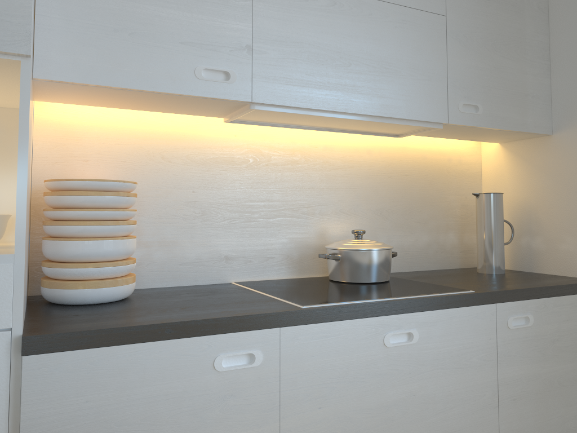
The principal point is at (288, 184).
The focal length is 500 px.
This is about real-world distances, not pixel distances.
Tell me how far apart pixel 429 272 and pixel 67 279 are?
1493 mm

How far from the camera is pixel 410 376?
1.49 m

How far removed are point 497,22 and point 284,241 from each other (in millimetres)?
1243

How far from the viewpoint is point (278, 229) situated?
6.48ft

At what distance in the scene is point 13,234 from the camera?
1.56 metres

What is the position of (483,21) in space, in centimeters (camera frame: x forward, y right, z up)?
(200, 78, 65)

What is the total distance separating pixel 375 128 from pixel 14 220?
1.30 m

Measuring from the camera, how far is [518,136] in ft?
7.21

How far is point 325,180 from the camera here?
82.1 inches

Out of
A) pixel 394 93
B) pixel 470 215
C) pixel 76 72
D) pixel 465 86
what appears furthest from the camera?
pixel 470 215

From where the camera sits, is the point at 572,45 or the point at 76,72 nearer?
the point at 76,72

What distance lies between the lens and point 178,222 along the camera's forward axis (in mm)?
1800

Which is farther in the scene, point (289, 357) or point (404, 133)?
point (404, 133)

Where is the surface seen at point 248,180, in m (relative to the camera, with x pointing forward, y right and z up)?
(1.93, -0.16, 0.02)

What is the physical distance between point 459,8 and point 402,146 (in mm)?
628

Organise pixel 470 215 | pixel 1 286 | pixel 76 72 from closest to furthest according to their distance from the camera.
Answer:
pixel 1 286
pixel 76 72
pixel 470 215

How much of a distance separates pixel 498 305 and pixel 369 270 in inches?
17.5

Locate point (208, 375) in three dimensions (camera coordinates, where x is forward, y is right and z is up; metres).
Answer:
(1.22, -0.19, -0.47)

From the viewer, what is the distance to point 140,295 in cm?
159

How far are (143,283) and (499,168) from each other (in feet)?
5.61

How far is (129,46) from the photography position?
137 centimetres

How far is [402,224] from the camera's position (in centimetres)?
225
